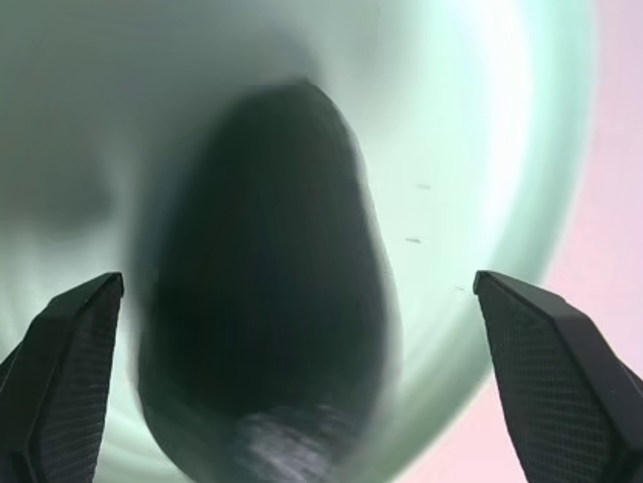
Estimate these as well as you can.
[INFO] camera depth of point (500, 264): 199 millimetres.
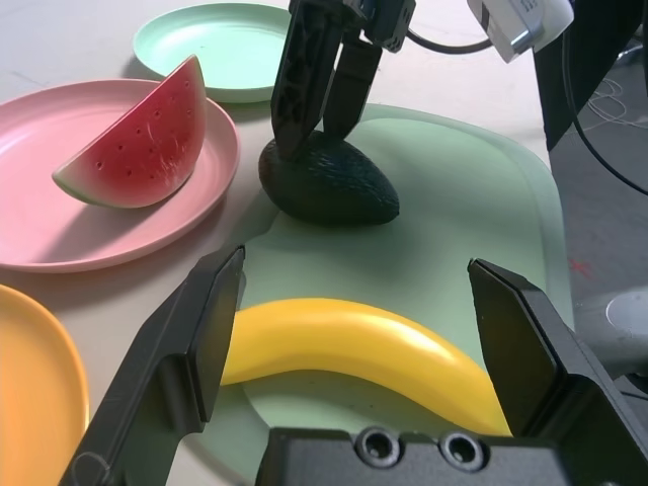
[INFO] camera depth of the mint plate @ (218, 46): 407 millimetres.
